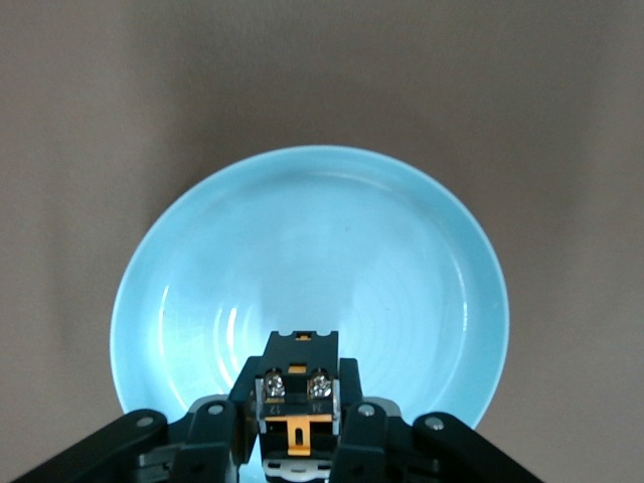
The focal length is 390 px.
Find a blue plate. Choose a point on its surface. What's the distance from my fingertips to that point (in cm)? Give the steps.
Where the fingertips would meet: at (300, 393), depth: about 16.4 cm
Blue plate: at (323, 238), depth: about 18.7 cm
Forward = object depth - fingertip depth = 18.7 - 16.4 = 2.3 cm
Right of the fingertips: about 1.0 cm
Down from the fingertips: about -6.6 cm
Distance = sqrt(forward^2 + right^2 + down^2) = sqrt(2.3^2 + 1.0^2 + (-6.6)^2) = 7.1 cm
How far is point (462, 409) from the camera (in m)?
0.205
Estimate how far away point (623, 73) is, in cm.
19.7
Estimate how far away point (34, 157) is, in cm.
16.6
